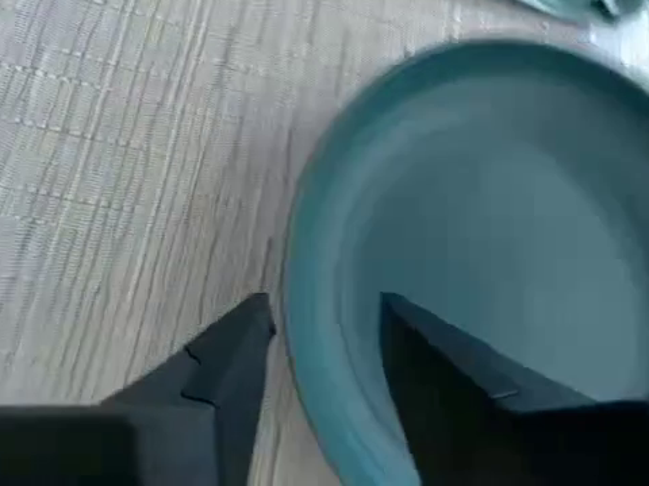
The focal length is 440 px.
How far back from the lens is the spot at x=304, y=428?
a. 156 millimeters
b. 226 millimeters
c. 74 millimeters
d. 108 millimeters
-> a.
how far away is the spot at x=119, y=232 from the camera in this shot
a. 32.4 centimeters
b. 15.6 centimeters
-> b.
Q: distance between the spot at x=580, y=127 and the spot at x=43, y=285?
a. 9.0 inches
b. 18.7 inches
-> a.
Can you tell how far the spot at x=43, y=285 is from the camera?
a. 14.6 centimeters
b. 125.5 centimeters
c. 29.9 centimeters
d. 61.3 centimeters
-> a.
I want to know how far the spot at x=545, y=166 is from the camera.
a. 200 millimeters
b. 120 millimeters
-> a.
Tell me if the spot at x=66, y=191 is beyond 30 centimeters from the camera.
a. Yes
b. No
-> b.
